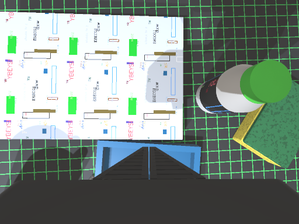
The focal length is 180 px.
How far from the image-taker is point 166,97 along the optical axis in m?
0.207

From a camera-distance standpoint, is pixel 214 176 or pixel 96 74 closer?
pixel 96 74

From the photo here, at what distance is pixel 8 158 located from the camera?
8.74 inches

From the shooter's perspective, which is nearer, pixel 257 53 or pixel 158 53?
pixel 158 53

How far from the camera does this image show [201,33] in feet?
0.771

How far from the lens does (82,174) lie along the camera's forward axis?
225 mm

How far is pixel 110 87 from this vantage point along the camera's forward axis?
205mm

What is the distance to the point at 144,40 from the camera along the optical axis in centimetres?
20.7

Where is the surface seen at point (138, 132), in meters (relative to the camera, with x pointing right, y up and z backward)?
(-0.012, -0.023, -0.205)

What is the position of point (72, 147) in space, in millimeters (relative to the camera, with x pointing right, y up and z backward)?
(-95, -43, -225)

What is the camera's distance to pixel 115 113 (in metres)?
0.204

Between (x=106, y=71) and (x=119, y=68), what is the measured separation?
0.049 feet

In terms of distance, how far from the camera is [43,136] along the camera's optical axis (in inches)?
7.90

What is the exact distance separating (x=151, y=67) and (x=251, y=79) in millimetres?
109

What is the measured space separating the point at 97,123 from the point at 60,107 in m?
0.043

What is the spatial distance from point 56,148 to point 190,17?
23.5 cm
